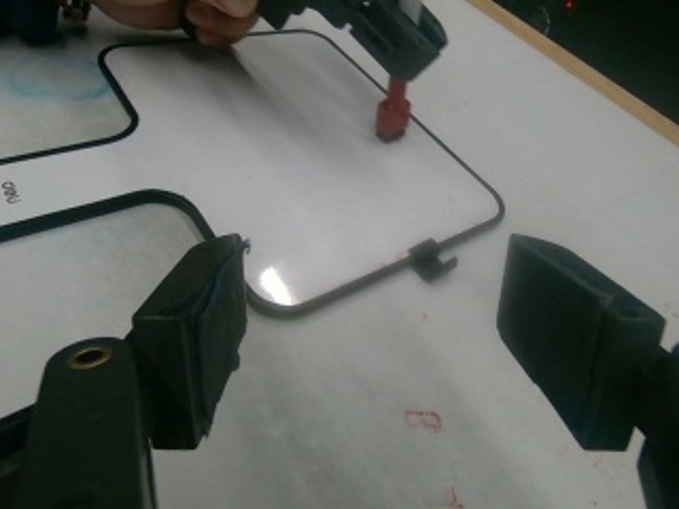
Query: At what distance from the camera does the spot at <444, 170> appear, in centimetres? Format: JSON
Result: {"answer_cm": 26.7}
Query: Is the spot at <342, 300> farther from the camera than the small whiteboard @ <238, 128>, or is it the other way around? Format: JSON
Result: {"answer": "small whiteboard @ <238, 128>"}
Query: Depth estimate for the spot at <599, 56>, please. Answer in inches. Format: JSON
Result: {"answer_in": 62.7}
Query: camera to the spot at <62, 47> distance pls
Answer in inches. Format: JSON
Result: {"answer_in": 10.2}
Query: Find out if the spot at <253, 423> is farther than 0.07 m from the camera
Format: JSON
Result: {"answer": true}
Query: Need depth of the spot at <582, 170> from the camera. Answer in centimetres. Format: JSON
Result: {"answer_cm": 31.2}
